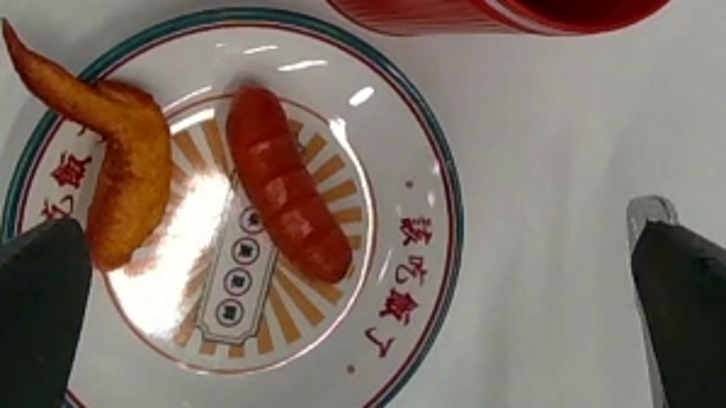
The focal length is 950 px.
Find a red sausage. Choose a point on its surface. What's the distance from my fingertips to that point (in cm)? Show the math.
Where the fingertips would meet: pixel (367, 243), depth ≈ 14.9 cm
Red sausage: pixel (297, 219), depth ≈ 40.5 cm
Forward = object depth - fingertip depth = 40.5 - 14.9 = 25.6 cm
Right of the fingertips ≈ -3.3 cm
Down from the fingertips ≈ 2.3 cm
Straight-line distance = √(forward² + right² + down²) = √(25.6² + (-3.3)² + 2.3²) = 25.9 cm
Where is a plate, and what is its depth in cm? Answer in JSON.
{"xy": [222, 360], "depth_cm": 42.1}
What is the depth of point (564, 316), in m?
0.491
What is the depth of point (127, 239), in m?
0.380
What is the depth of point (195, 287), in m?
0.414
